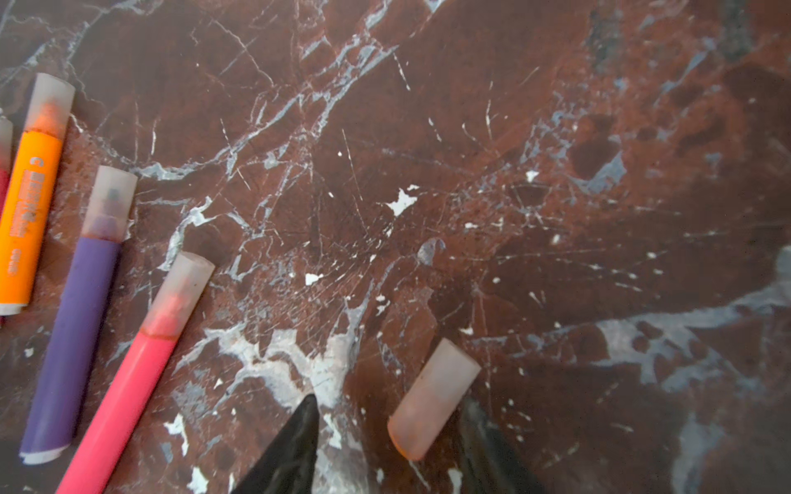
[request] If someone meant to list the pale pinkish translucent cap at (449, 373) and the pen cap at (113, 186) from left to right but mistakenly went right to left, which would they name first, the pale pinkish translucent cap at (449, 373) or the pen cap at (113, 186)?
[reply] the pale pinkish translucent cap
[request] Scanning this image right to left, as in Arabic, would you reach the pen cap at (113, 186) before or after the centre?
[reply] after
